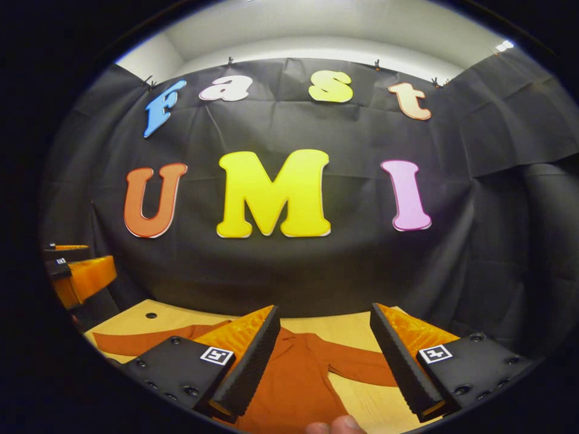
the spot at pixel (270, 215) z-depth: 60.8 cm
measured distance the spot at pixel (270, 215) to the spot at pixel (488, 182): 98.6 cm
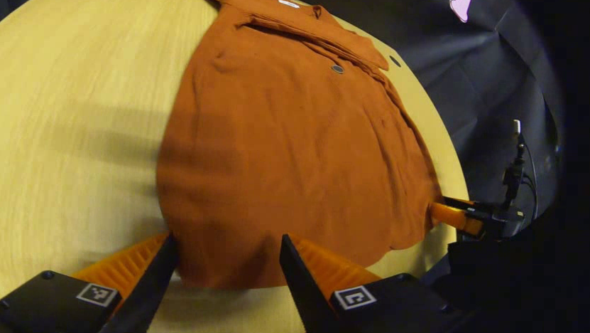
the spot at pixel (312, 179) z-depth: 19.5 cm
measured distance the spot at pixel (80, 281) to the spot at pixel (138, 94): 16.4 cm
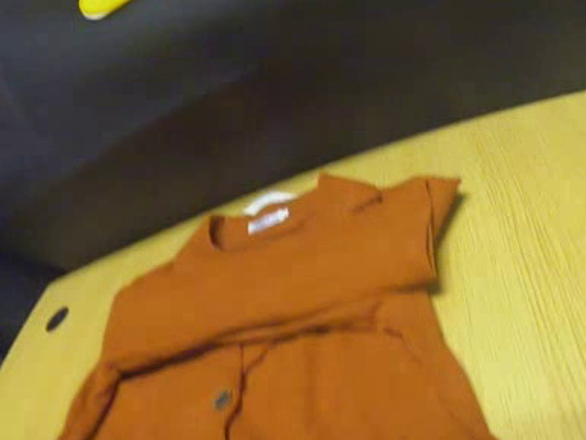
the spot at pixel (506, 361) z-depth: 27.4 cm
measured distance the spot at pixel (506, 361) to the spot at pixel (114, 216): 61.9 cm
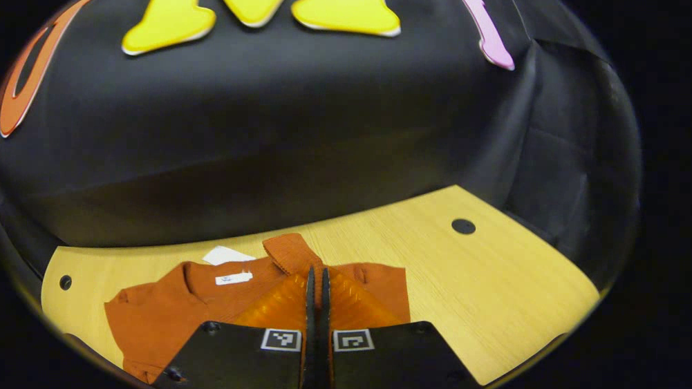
the spot at pixel (419, 54) z-depth: 22.2 cm
measured distance the spot at pixel (458, 39) to the spot at pixel (395, 154): 24.2 cm
